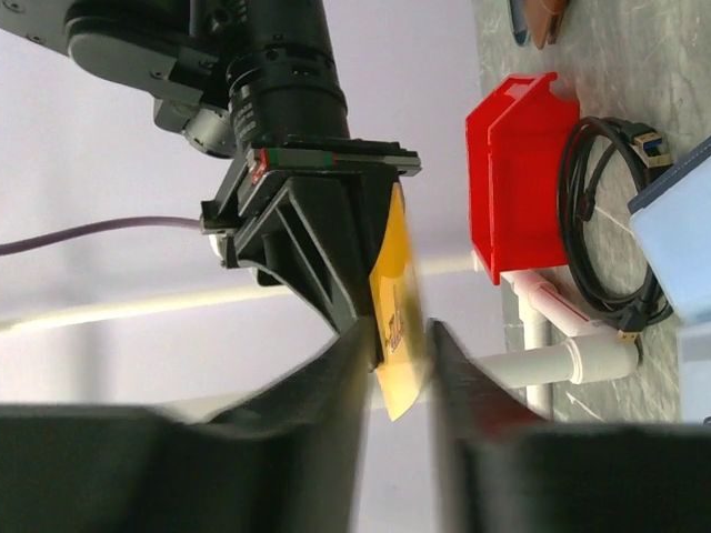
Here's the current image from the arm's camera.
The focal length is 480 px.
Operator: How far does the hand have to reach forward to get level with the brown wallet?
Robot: 14.1 inches
